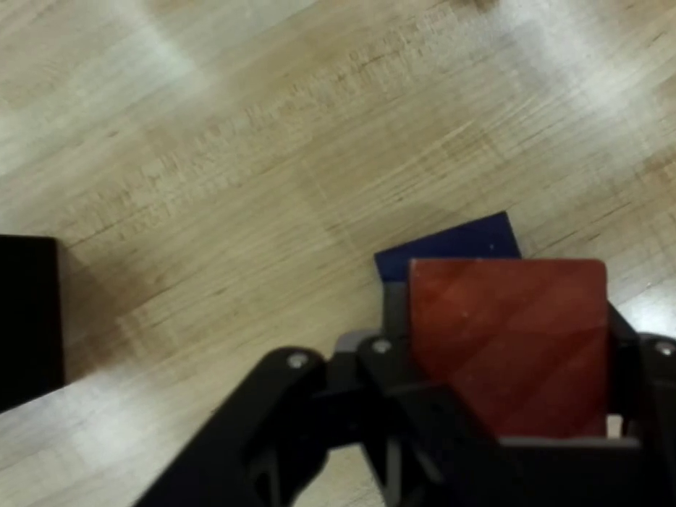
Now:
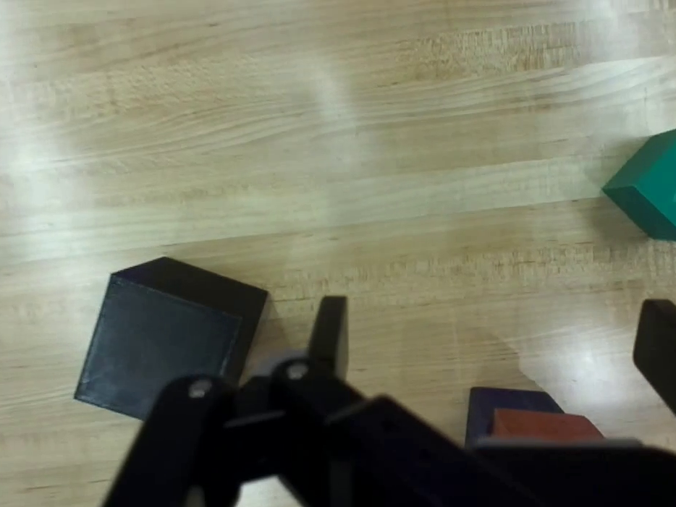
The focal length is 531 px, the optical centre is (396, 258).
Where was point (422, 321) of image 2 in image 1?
[272, 193]
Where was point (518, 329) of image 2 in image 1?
[403, 151]
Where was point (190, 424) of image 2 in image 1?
on the gripper
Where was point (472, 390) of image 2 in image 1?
[378, 258]
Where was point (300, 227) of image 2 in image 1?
[64, 136]
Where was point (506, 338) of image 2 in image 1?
[392, 169]
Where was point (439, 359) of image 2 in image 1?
[318, 235]
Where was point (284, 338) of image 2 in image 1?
[102, 292]
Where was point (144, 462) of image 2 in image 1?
on the gripper
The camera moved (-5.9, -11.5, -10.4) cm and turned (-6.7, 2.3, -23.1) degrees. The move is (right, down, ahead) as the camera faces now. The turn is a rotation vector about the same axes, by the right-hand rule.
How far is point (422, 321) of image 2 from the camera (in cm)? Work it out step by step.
Match in image 1: (272, 193)
Lens distortion: small
Without the rotation = (272, 193) rotated by (6.7, -2.3, 23.1) degrees = (296, 80)
Disparity in y = 80 - 321 = -241 px
Pixels from centre = 80 - 258 = -178 px
Depth = (focal length × move down - pixels from centre × move ahead) / disparity = (531 × (-11.5) - (-178) × (-10.4)) / (-241) = (-6106.5 - 1851.2) / (-241) = -7957.7 / (-241) = 33.0 cm
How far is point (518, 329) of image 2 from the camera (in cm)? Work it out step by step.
Match in image 1: (403, 151)
Lens distortion: small
Without the rotation = (403, 151) rotated by (6.7, -2.3, 23.1) degrees = (437, 94)
Disparity in y = 94 - 329 = -235 px
Pixels from centre = 94 - 258 = -164 px
Depth = (focal length × move down - pixels from centre × move ahead) / disparity = (531 × (-11.5) - (-164) × (-10.4)) / (-235) = (-6106.5 - 1705.6) / (-235) = -7812.1 / (-235) = 33.2 cm
